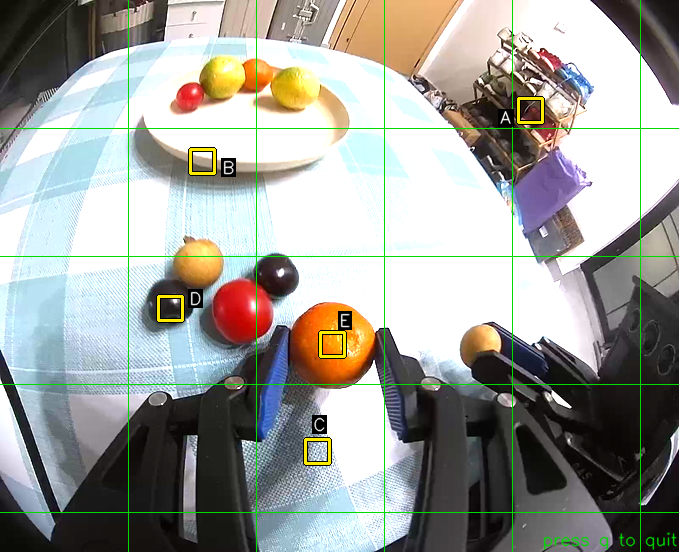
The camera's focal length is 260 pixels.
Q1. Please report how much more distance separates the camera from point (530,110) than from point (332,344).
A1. 0.889 meters

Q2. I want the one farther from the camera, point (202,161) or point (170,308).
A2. Point (202,161)

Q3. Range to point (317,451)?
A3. 0.116 meters

